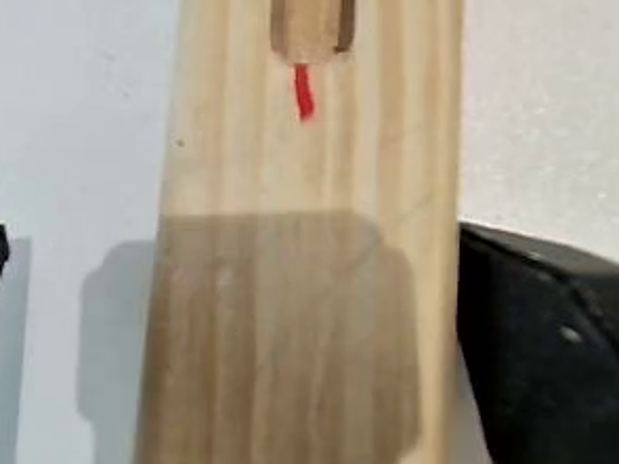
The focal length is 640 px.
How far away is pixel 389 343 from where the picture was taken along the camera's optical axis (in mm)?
81

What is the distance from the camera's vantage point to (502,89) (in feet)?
0.36

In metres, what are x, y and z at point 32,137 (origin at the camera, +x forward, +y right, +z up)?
(0.105, -0.048, 0.016)

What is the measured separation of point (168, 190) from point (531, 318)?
0.05 m

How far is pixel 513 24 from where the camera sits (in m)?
0.11

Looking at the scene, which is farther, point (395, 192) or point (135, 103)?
point (135, 103)

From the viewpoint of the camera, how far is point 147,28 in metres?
0.11

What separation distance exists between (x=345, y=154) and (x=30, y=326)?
0.06 meters

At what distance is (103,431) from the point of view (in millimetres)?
102

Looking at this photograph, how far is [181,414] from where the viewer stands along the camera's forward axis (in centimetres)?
8.1

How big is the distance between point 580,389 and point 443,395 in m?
0.01

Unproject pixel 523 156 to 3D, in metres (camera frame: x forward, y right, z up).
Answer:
(0.108, 0.034, 0.012)

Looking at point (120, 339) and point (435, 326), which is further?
point (120, 339)

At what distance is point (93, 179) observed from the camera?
0.10 metres

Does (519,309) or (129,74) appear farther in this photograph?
(129,74)

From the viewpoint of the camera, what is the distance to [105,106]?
105 millimetres

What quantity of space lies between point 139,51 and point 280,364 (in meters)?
0.06

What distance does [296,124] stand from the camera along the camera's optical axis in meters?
0.09

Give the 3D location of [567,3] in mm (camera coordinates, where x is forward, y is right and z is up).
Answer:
(108, 41, 37)

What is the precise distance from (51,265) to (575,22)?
95mm
